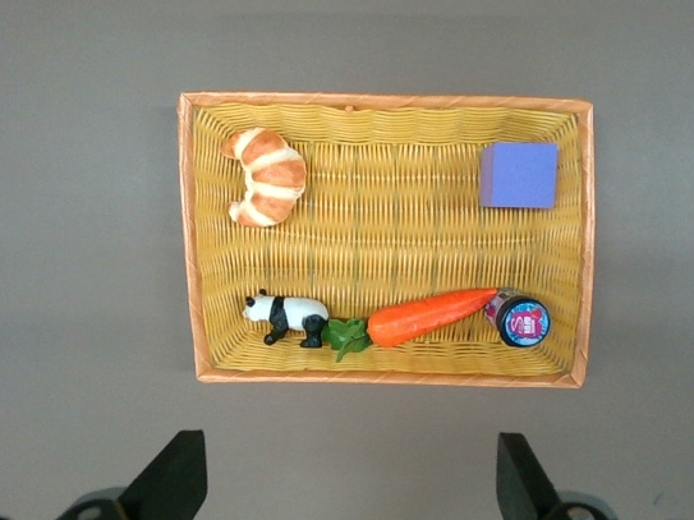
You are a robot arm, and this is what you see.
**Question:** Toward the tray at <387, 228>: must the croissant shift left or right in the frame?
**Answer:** right

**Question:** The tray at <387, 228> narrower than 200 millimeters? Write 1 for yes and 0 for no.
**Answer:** 0

